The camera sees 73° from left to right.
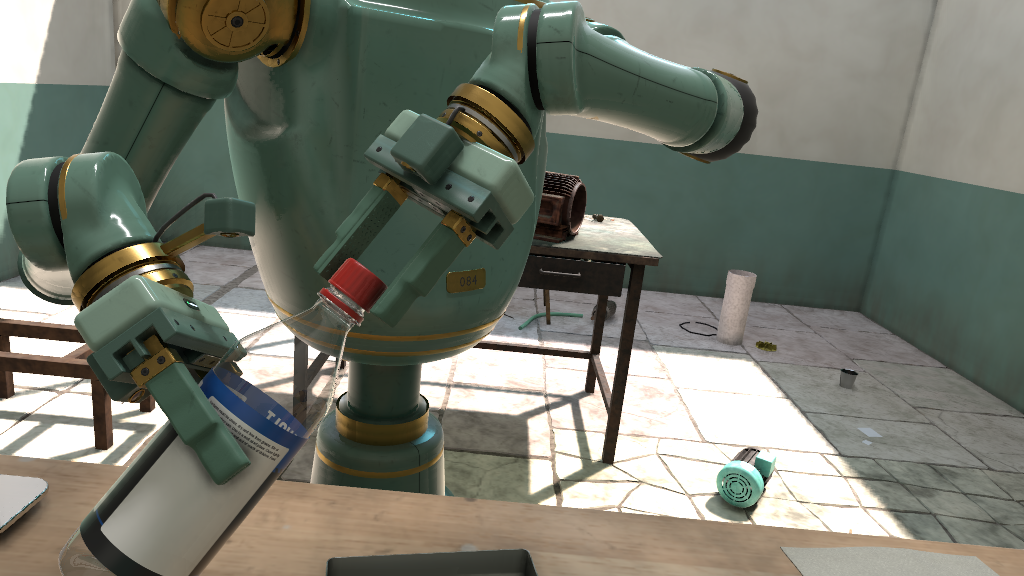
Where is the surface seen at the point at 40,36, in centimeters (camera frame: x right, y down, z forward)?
(-266.1, -141.9, 388.7)

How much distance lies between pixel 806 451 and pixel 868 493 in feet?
1.024

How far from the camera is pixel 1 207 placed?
371.6cm

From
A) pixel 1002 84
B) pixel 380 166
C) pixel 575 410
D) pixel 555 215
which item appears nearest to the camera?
pixel 380 166

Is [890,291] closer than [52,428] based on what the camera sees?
No

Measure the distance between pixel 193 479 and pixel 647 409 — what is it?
9.135 ft

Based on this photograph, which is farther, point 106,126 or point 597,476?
point 597,476

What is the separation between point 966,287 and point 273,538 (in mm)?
4418

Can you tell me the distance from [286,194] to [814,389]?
3.358 metres

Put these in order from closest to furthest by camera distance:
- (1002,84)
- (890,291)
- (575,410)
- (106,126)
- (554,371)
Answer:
(106,126), (575,410), (554,371), (1002,84), (890,291)

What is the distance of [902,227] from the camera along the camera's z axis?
4664mm

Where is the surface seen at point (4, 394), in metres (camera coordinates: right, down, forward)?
(-1.861, 0.391, 2.526)

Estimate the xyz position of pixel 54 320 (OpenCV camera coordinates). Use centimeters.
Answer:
(-219.8, 15.6, 330.9)

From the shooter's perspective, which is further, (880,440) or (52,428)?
(880,440)

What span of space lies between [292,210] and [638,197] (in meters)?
4.363

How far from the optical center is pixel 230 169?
4826mm

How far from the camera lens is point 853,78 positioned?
4660 millimetres

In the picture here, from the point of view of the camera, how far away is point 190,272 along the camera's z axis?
430.2 cm

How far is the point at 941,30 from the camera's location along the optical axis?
4457 mm

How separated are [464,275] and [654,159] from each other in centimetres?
424.4

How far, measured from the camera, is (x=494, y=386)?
10.221 ft

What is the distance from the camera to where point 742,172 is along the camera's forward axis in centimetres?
482.7

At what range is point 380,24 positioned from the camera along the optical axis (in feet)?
2.177
